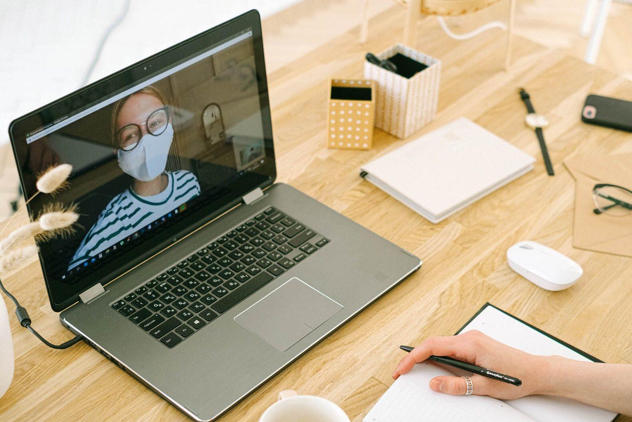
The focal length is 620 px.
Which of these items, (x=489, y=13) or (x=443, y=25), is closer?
(x=443, y=25)

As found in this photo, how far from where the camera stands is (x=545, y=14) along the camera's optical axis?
3.36 meters

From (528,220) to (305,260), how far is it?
0.44 meters

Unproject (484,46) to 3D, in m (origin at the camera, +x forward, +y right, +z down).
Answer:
(1.66, 0.45, -0.44)

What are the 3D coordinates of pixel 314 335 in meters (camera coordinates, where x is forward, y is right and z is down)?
(0.92, 0.00, 0.19)

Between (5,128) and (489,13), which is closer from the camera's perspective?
(5,128)

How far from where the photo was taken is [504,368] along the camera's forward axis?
0.84m

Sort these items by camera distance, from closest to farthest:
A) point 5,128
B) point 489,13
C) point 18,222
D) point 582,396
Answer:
point 582,396 < point 18,222 < point 5,128 < point 489,13

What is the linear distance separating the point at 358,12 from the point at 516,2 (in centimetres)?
131

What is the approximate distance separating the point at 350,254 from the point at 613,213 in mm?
527

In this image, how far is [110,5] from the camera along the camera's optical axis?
5.00 ft

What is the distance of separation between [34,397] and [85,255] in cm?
21

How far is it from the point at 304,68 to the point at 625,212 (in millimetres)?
818

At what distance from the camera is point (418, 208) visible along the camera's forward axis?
118 centimetres

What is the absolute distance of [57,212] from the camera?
2.67 feet

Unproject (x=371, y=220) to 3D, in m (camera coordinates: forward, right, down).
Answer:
(1.16, 0.10, 0.02)

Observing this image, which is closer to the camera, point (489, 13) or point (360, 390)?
point (360, 390)

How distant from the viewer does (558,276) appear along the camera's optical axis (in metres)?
1.01

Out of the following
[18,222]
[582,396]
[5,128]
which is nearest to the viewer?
[582,396]

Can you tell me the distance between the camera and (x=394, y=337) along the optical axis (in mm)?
939

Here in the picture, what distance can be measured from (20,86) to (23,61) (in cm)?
7

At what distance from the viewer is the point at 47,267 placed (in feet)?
2.85

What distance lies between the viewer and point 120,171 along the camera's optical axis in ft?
2.98
